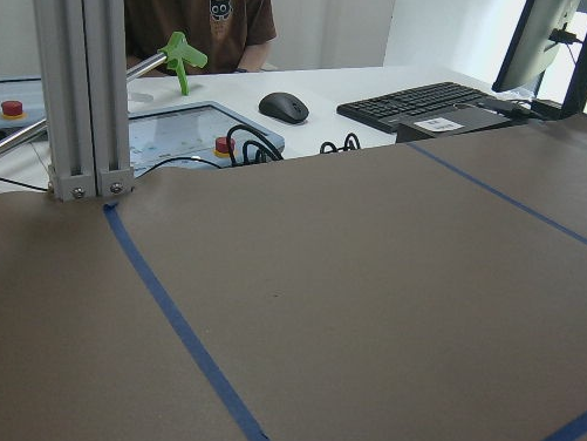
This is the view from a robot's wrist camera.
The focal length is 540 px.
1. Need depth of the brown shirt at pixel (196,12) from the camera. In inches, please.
~55.3 in
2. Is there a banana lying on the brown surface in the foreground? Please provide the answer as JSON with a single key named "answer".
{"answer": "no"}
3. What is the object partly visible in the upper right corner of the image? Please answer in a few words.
A computer monitor
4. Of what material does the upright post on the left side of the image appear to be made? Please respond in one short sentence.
The upright post appears to be made of metal.
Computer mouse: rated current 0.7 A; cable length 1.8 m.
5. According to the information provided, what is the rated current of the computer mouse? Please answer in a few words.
0.7 A
